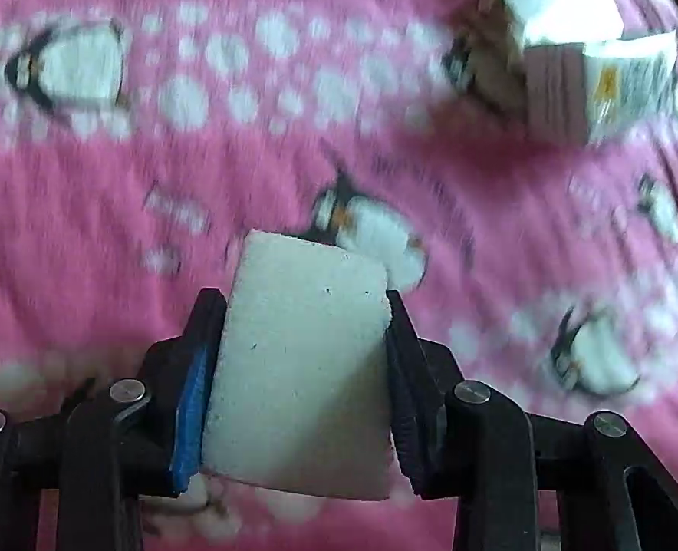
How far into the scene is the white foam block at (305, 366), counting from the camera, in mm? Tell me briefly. The depth is 99 millimetres.
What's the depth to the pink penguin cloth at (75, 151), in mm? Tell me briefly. The depth is 144 millimetres.
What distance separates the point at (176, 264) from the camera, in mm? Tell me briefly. It's 149 millimetres away.
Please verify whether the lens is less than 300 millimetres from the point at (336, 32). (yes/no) yes
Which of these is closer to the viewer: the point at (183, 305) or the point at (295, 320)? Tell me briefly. Looks like the point at (295, 320).
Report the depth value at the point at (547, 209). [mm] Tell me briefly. I'd estimate 204 millimetres.
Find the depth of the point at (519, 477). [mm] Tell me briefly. It's about 62 millimetres away.
